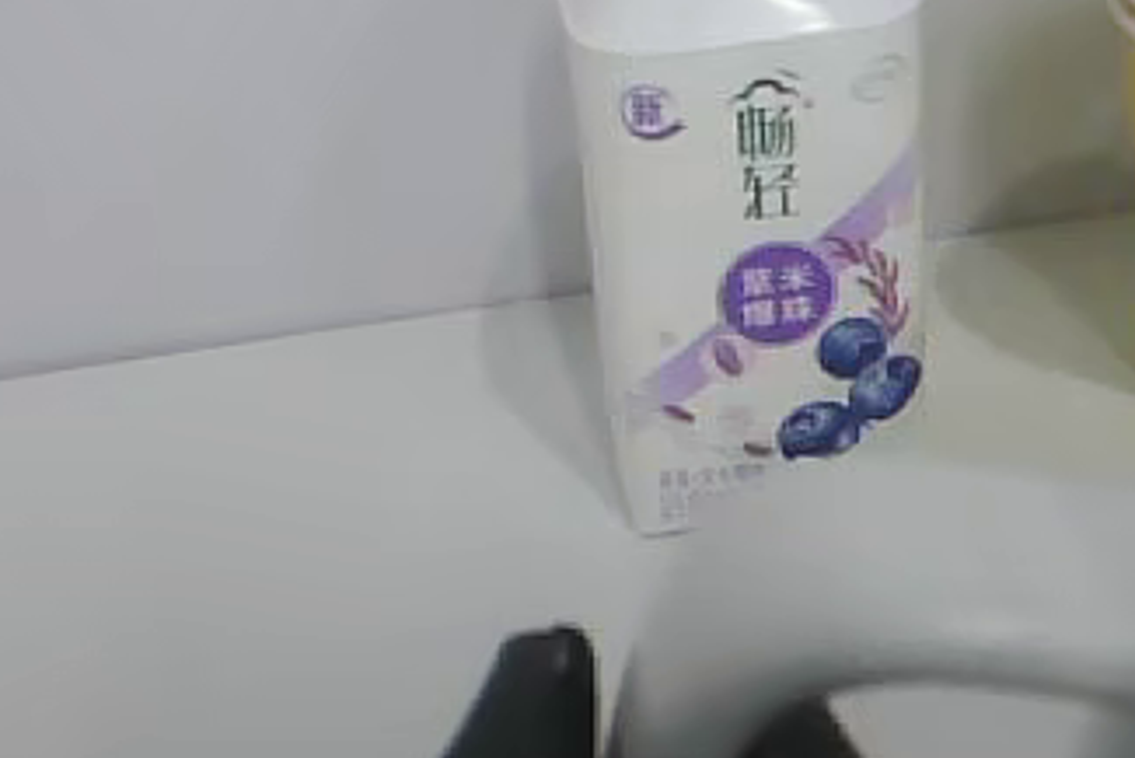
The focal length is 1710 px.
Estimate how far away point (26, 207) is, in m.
0.361
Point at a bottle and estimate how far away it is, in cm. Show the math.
Pixel: (738, 26)
Endpoints: (586, 169), (916, 130)
Span in the image = √((916 − 586)² + (169 − 130)²) = 332 px
True span ≈ 5.4 cm
Depth = focal length × true span ÷ span in the image = 1710 × 5.4 ÷ 332 = 27.8 cm
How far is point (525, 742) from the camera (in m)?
0.099
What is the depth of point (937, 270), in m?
0.385
